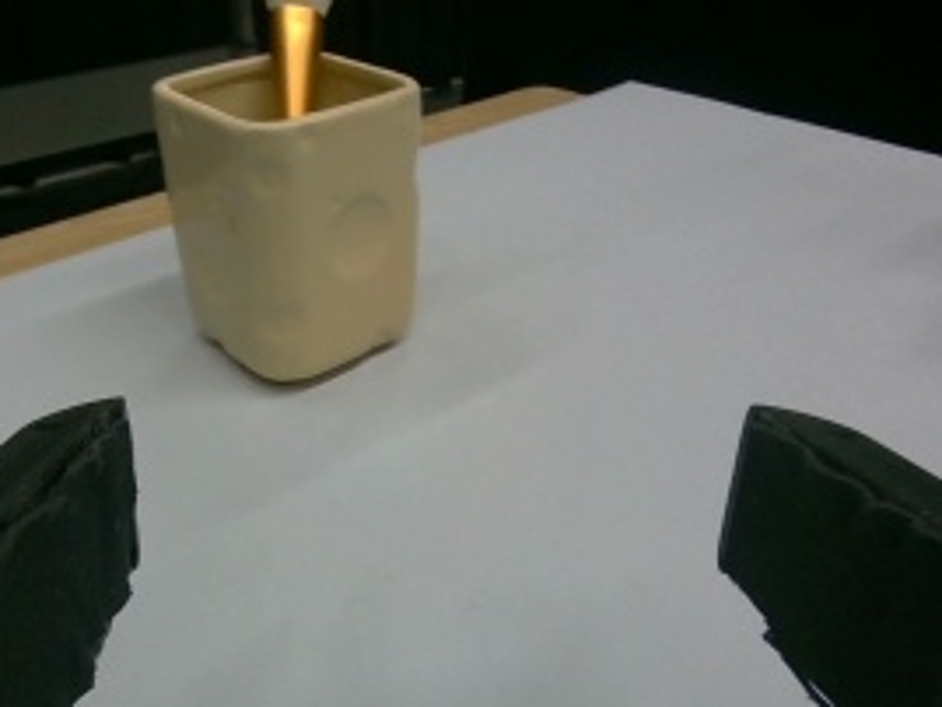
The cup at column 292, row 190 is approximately 99 millimetres in width.
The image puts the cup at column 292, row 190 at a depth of 263 millimetres.
